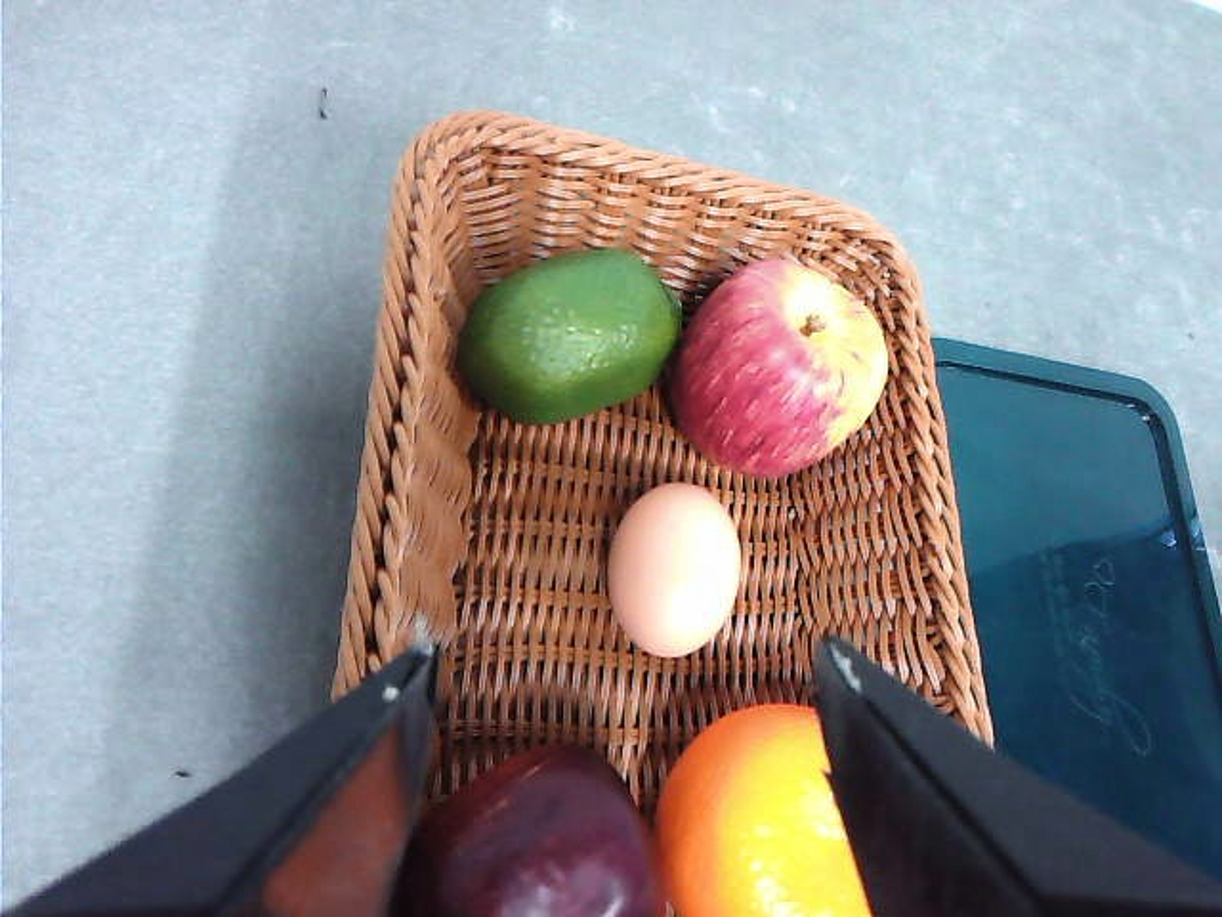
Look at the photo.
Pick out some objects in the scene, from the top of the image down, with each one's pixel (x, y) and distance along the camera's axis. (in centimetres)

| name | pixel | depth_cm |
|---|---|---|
| green avocado | [579, 333] | 27.7 |
| red apple | [781, 363] | 28.0 |
| brown wicker basket | [484, 535] | 29.6 |
| brown egg | [674, 556] | 27.8 |
| dark teal plastic tray | [1098, 623] | 38.7 |
| orange fruit | [749, 820] | 23.7 |
| dark purple fruit | [548, 831] | 21.4 |

